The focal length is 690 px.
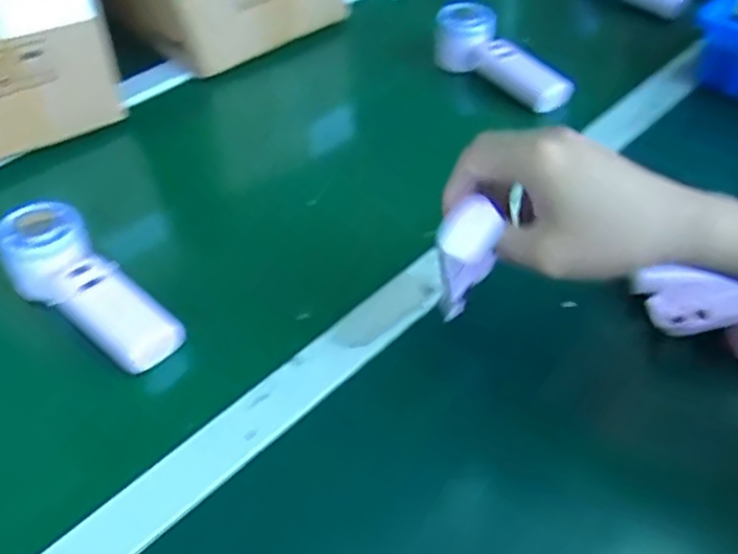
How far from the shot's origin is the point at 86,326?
1.640ft

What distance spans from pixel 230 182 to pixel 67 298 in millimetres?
415

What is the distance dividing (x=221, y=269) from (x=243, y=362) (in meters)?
0.128

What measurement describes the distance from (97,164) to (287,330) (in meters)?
0.356

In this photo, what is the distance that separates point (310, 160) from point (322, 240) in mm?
124

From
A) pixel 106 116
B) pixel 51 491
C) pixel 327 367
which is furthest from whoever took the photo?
pixel 51 491

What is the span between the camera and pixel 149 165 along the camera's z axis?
784 mm

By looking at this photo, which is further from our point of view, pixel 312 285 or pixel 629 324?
pixel 312 285

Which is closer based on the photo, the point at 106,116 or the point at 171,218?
the point at 106,116

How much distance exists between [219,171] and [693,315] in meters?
0.597

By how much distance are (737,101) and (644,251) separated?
457 millimetres

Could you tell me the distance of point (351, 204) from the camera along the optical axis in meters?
1.000

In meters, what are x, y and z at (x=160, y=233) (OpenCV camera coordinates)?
(-0.244, -0.052, 0.821)

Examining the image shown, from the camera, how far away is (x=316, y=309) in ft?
3.403

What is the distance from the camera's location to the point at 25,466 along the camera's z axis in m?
0.782

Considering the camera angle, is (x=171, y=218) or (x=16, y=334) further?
(x=171, y=218)

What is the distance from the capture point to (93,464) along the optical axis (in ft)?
2.649

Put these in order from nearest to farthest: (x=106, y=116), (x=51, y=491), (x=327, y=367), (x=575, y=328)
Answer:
(x=327, y=367)
(x=575, y=328)
(x=106, y=116)
(x=51, y=491)

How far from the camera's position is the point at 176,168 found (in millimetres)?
829

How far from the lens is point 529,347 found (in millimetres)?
590

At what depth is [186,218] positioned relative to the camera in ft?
2.845

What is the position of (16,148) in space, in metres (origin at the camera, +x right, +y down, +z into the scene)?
(-0.330, -0.120, 0.656)

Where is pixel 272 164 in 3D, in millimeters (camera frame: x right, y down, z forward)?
(-127, -147, 916)
